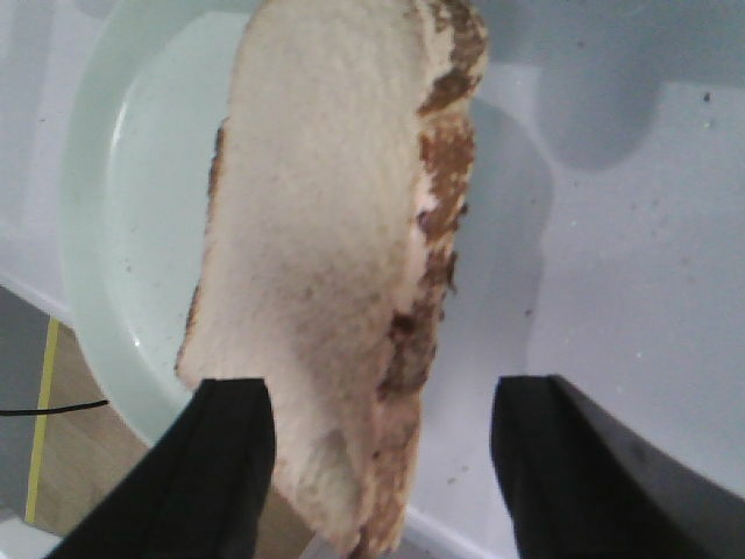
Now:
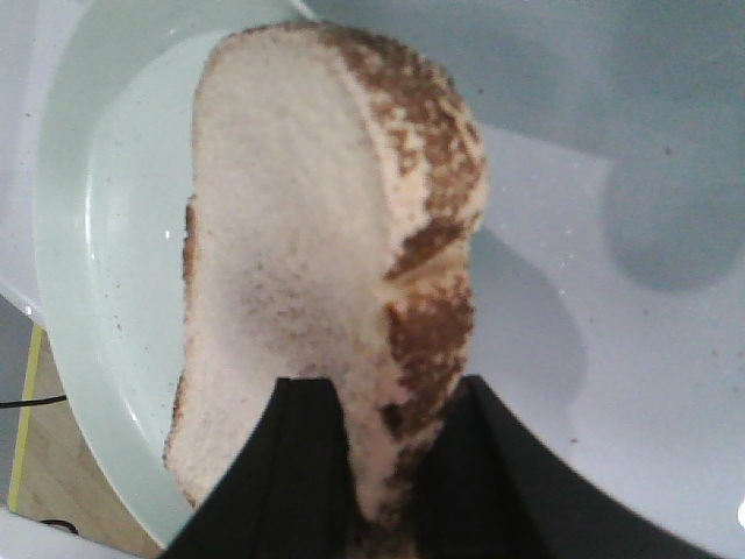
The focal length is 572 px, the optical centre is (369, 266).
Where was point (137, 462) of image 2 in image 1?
[143, 387]
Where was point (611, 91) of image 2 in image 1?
[539, 12]
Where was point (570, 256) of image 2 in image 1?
[512, 149]
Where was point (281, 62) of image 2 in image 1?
out of view
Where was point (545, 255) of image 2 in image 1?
[492, 151]
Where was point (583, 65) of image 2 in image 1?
out of view
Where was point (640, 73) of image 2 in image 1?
out of view
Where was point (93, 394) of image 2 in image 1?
[104, 329]
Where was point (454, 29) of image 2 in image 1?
out of view
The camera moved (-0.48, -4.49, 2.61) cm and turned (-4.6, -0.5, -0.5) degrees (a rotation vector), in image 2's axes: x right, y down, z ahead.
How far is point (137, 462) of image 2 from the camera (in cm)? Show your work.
Match in image 1: (143, 387)
Lens distortion: small
With the camera's turn undone = (143, 387) rotated by (4.6, 0.5, 0.5) degrees = (151, 337)
Parallax in y = 337 - 462 = -125 px
Pixels from centre = 337 - 266 = 71 px
Depth = (focal length * move down - pixels from centre * move ahead) / parallax = (572 * (-4.49) - 71 * 2.61) / (-125) = (-2568.28 - 185.31) / (-125) = -2753.59 / (-125) = 22.0 cm
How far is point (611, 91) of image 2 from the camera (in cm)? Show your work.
Match in image 1: (539, 12)
Lens distortion: small
With the camera's turn undone = (539, 12) rotated by (4.6, 0.5, 0.5) degrees = (554, -44)
Parallax in y = -44 - 91 = -135 px
Pixels from centre = -44 - 266 = -310 px
Depth = (focal length * move down - pixels from centre * move ahead) / parallax = (572 * (-4.49) - (-310) * 2.61) / (-135) = (-2568.28 - (-809.1)) / (-135) = -1759.18 / (-135) = 13.0 cm
